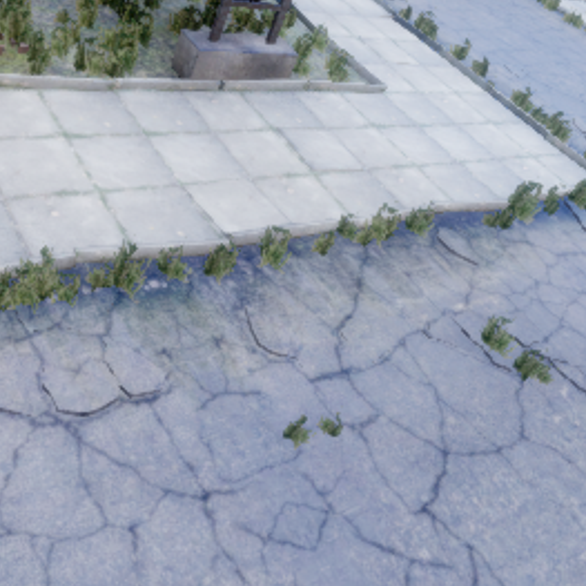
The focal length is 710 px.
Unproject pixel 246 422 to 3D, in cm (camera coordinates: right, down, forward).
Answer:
(-39, 102, 598)

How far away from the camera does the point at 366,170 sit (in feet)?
32.2

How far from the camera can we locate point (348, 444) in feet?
20.4

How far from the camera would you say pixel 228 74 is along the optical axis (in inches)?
391

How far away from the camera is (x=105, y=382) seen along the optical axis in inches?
223

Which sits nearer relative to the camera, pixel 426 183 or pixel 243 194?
pixel 243 194

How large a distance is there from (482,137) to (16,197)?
8.16 metres

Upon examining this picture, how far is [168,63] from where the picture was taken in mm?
10017

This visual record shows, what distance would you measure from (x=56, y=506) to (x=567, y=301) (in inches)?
266

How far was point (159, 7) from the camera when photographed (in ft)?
37.0

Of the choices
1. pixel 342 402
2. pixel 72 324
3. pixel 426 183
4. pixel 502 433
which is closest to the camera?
pixel 72 324

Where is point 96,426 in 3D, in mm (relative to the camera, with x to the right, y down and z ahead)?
(-1478, 973, 5424)

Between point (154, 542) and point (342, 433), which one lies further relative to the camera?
point (342, 433)

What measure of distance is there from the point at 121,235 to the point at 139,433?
2.29m

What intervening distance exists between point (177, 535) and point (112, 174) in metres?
4.11

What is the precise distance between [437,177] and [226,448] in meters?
6.15

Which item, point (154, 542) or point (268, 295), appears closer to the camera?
point (154, 542)

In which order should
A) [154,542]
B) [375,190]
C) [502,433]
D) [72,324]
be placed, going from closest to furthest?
[154,542] → [72,324] → [502,433] → [375,190]

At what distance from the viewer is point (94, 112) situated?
8.42 m

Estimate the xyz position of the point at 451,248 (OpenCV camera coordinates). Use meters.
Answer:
(1.93, -0.59, 8.87)

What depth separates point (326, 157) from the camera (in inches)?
379

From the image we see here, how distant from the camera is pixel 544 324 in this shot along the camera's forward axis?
340 inches

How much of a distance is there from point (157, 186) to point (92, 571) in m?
4.31
